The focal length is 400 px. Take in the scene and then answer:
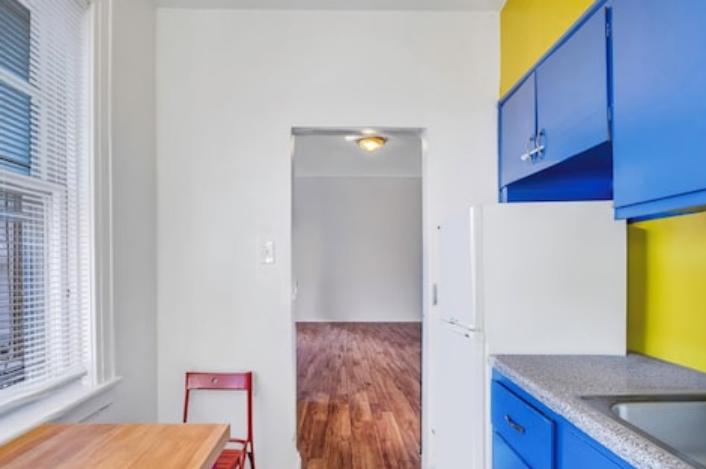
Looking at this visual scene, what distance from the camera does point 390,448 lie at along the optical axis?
9.15ft

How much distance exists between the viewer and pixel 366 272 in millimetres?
7524

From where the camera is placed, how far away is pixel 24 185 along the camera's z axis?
55.9 inches

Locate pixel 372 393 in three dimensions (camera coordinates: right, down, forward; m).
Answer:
(0.19, 1.63, 4.03)

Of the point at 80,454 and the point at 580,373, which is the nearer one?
the point at 80,454

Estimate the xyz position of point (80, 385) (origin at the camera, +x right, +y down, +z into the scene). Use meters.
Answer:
(-1.15, 0.64, 1.62)

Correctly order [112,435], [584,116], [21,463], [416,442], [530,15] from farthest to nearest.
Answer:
[416,442], [530,15], [584,116], [112,435], [21,463]

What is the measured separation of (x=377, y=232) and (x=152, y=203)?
547 cm

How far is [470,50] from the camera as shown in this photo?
2.50 m

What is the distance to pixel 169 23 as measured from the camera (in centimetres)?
242

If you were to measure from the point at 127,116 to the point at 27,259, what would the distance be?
0.91m

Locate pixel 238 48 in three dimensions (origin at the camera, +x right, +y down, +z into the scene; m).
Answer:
(-0.68, -1.08, 2.44)

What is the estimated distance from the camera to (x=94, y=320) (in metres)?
1.69

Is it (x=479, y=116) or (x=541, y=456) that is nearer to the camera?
(x=541, y=456)

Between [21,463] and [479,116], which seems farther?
[479,116]

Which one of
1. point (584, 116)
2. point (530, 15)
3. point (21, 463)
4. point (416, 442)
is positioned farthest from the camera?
point (416, 442)

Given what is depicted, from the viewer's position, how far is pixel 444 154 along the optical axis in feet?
7.98

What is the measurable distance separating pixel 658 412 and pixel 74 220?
218cm

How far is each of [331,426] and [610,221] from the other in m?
2.52

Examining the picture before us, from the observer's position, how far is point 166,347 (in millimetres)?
2279

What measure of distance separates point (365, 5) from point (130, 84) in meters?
1.36

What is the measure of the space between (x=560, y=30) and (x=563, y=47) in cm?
26

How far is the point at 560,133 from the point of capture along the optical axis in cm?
167
